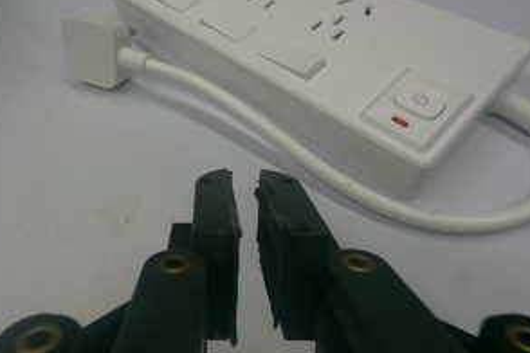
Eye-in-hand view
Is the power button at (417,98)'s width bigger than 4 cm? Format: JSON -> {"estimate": false}
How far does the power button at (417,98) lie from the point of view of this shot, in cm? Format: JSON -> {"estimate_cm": 15.7}
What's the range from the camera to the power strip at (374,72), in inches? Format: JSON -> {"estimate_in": 6.7}
